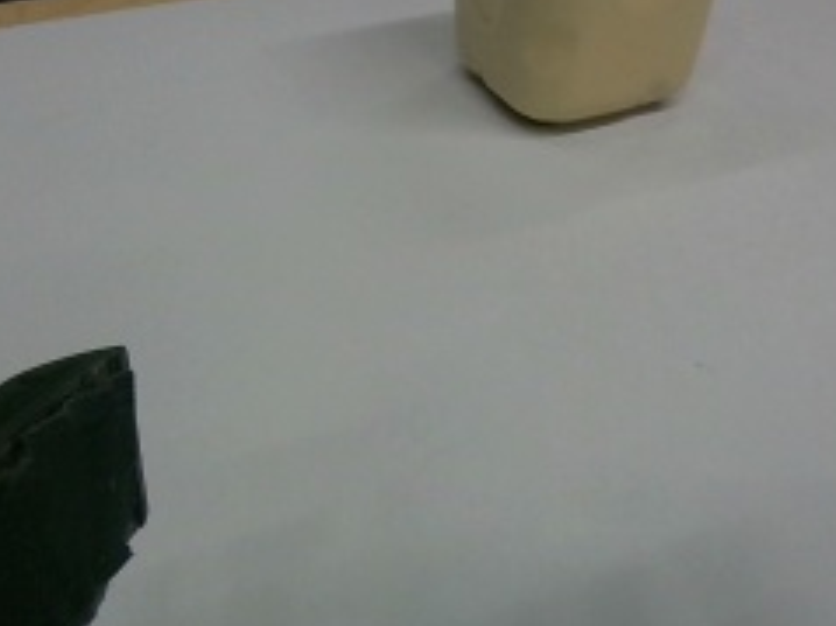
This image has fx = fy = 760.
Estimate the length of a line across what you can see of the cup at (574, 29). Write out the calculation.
Actual span ≈ 9.9 cm
Opposite edges: (456, 29), (704, 29)
Apparent span = 704 - 456 = 248 px
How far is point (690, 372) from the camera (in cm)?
21.5
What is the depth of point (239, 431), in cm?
20.0
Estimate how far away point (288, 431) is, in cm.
20.0
